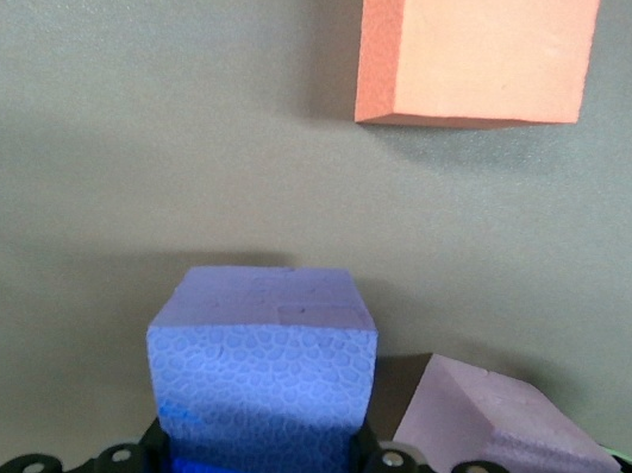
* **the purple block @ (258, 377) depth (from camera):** 11.8 cm.
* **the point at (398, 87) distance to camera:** 14.4 cm.
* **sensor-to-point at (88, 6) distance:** 18.0 cm.
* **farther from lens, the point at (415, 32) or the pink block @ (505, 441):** The pink block @ (505, 441).
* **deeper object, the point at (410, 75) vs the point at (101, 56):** The point at (101, 56).
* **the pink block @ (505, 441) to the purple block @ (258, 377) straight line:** 10.5 cm.
